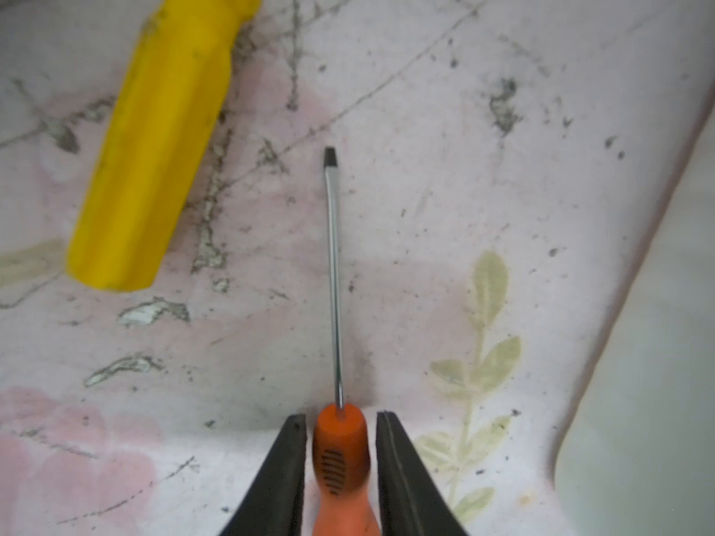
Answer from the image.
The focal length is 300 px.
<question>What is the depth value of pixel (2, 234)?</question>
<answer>It's roughly 2.6 inches from the lens.</answer>
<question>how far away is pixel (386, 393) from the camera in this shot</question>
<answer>Its depth is about 4.2 inches.</answer>
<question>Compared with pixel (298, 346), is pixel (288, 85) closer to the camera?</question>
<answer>Yes.</answer>
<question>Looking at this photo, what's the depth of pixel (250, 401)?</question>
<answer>Estimated at 3.8 inches.</answer>
